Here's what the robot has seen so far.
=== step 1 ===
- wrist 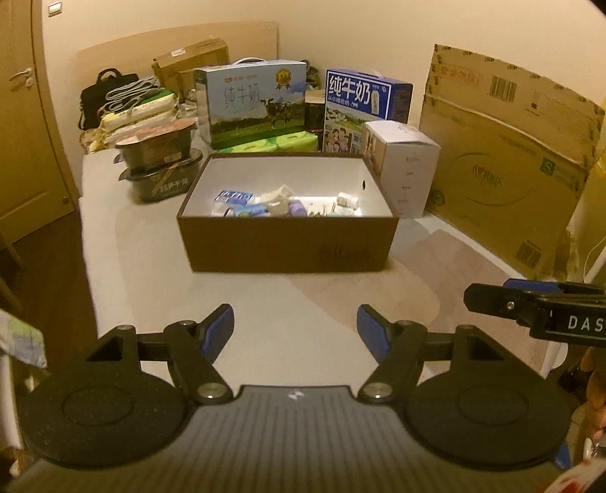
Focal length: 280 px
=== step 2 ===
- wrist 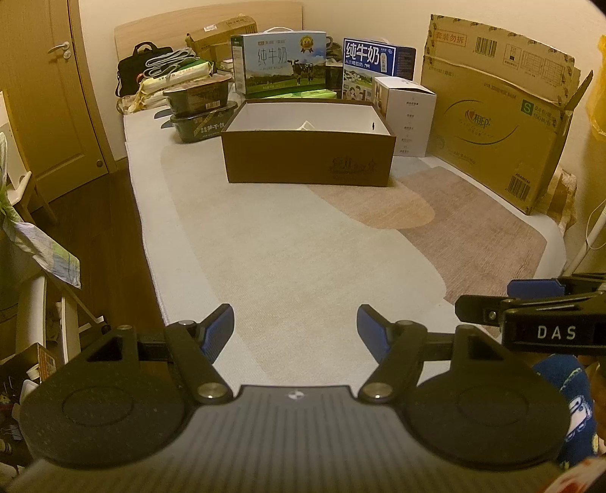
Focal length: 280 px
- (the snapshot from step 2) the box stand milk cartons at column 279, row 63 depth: 0.717 metres
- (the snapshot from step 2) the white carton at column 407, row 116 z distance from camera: 0.608 metres
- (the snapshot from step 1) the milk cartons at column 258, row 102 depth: 0.641 metres
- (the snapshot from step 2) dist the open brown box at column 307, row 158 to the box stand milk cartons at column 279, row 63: 0.411 metres
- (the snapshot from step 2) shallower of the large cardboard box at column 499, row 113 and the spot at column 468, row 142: the large cardboard box at column 499, row 113
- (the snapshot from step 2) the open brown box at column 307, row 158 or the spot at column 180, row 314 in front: the spot at column 180, row 314
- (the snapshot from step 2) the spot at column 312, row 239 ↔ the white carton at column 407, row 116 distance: 0.416 metres
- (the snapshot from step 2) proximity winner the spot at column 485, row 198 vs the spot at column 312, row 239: the spot at column 312, row 239
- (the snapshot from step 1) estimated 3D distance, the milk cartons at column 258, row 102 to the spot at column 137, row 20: 1.271 metres
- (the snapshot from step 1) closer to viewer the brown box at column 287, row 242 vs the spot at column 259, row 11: the brown box at column 287, row 242
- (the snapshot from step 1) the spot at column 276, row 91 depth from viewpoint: 0.650 metres
